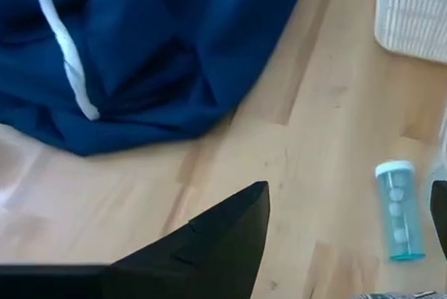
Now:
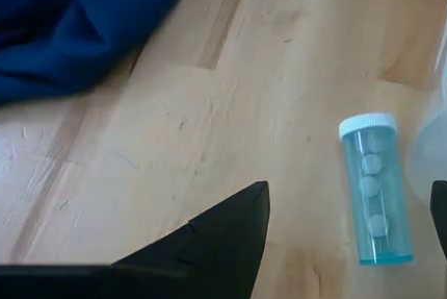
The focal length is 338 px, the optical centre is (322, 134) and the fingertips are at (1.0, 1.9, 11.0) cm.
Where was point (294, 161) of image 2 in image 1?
[344, 191]
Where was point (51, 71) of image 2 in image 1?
[184, 123]
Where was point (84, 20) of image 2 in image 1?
[207, 88]
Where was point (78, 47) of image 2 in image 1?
[201, 106]
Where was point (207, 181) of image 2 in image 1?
[283, 202]
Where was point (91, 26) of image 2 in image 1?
[211, 92]
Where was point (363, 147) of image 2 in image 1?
[391, 183]
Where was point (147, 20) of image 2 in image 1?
[242, 89]
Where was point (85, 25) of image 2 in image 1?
[207, 91]
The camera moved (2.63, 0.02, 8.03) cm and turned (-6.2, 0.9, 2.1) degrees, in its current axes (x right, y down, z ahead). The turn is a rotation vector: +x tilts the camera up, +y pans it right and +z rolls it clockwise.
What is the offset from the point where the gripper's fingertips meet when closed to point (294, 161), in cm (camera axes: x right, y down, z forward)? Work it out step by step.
In image 1: (344, 191)
Lens distortion: small
Without the rotation = (344, 191) rotated by (6.2, -0.9, -2.1) degrees = (340, 153)
Parallax in x = 340 - 294 = 46 px
Pixels from centre = 340 - 322 = 18 px
Depth = (focal length * move right - pixels from centre * move ahead) / parallax = (338 * 2.63 - 18 * 8.03) / 46 = (888.94 - 144.54) / 46 = 744.4 / 46 = 16.2 cm
Right of the camera = (x - centre x) * depth / focal length = (294 - 322) * 16.2 / 338 = -1.3 cm
Down from the camera = (y - centre y) * depth / focal length = (161 - 134) * 16.2 / 338 = 1.3 cm
From the fingertips = (right, down, depth) - fingertips = (-1.3, 1.3, 16.2) - (1.0, 1.9, 11.0) = (-2.3, -0.6, 5.2) cm
If I closed now, would that point be between the fingertips? no
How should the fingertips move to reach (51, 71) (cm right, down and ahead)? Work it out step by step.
In image 1: (184, 123)
Lens distortion: small
Without the rotation = (184, 123) rotated by (6.2, -0.9, -2.1) degrees = (176, 91)
Parallax in x = 176 - 51 = 125 px
Pixels from centre = 176 - 322 = -146 px
Depth = (focal length * move right - pixels from centre * move ahead) / parallax = (338 * 2.63 - (-146) * 8.03) / 125 = (888.94 - (-1172.38)) / 125 = 2061.32 / 125 = 16.5 cm
Right of the camera ~ -13.4 cm
Down from the camera ~ -3.1 cm
From the fingertips = (right, down, depth) - fingertips = (-13.4, -3.1, 16.5) - (1.0, 1.9, 11.0) = (-14.4, -5.0, 5.5) cm
If I closed now, would that point be between the fingertips? no
